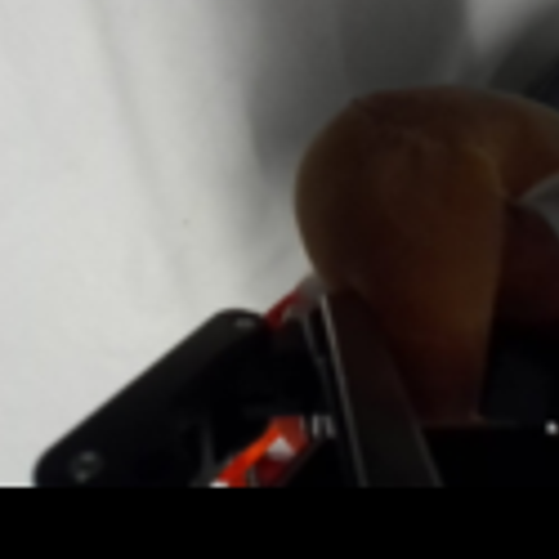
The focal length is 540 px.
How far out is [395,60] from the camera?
0.271 metres

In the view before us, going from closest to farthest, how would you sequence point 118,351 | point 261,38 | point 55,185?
point 261,38 → point 55,185 → point 118,351

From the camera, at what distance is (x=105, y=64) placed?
0.919 feet

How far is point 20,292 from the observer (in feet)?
1.106

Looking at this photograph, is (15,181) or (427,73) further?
(15,181)

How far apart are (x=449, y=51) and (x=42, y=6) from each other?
0.216 meters

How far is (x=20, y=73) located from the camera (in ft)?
0.934

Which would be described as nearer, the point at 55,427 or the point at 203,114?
the point at 203,114

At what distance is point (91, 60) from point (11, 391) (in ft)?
0.741

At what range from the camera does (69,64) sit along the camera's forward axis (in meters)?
0.281

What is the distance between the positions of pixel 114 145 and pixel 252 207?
87mm

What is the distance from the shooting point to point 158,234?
1.038ft

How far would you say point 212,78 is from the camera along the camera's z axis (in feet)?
0.917

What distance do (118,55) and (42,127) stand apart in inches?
2.43

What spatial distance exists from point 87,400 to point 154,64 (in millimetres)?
221

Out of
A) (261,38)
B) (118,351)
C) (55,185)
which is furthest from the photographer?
(118,351)

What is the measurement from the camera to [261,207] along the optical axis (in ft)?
1.004

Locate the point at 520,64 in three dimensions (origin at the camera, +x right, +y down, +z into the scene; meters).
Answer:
(0.123, -0.109, 0.269)

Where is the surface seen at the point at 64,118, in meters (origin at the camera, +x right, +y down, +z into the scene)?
(-0.122, -0.091, 0.293)

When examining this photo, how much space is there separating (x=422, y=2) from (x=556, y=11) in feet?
0.214

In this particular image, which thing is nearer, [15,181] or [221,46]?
[221,46]

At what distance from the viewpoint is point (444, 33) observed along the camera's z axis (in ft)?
0.868

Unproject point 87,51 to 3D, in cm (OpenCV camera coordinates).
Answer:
(-10.5, -12.4, 27.8)
